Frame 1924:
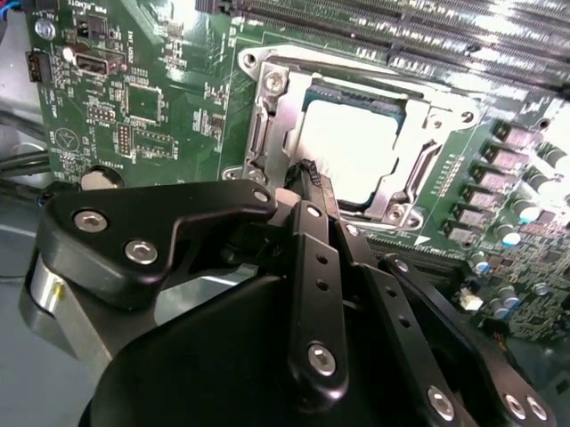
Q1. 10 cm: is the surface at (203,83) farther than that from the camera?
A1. Yes

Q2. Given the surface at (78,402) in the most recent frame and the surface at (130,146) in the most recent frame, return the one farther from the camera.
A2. The surface at (130,146) in the most recent frame lies farther out.

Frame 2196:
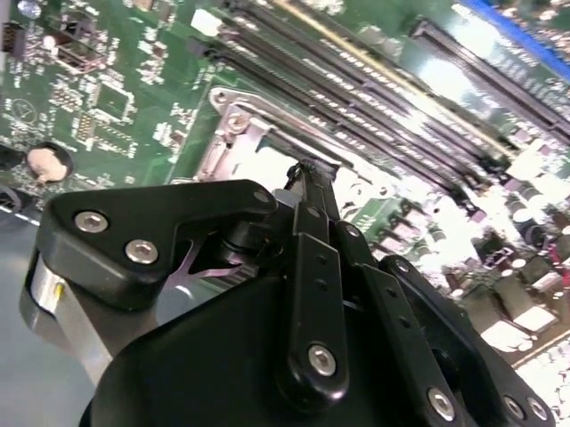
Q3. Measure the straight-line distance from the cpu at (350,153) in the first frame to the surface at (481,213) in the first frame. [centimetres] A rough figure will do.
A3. About 7 cm, straight-line.

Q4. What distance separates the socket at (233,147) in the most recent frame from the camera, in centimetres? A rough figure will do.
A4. The depth is 17 cm.

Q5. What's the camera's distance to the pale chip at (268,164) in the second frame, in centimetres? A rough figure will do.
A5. Roughly 18 cm from the viewpoint.

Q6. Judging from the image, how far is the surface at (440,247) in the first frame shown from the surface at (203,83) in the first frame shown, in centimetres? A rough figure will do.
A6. They're about 14 cm apart.

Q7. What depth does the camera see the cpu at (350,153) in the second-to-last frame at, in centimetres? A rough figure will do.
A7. 16 cm, roughly.

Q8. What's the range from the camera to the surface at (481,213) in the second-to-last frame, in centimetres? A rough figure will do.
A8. Somewhere near 17 cm.

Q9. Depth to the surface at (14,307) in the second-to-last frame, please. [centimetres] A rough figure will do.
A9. The camera is 17 cm from the surface at (14,307) in the second-to-last frame.

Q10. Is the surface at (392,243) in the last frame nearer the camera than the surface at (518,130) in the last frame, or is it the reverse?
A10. That's the surface at (518,130) in the last frame.

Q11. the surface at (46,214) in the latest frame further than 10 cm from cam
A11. No

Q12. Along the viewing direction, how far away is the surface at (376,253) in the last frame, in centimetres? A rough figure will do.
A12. I'd say 20 cm.

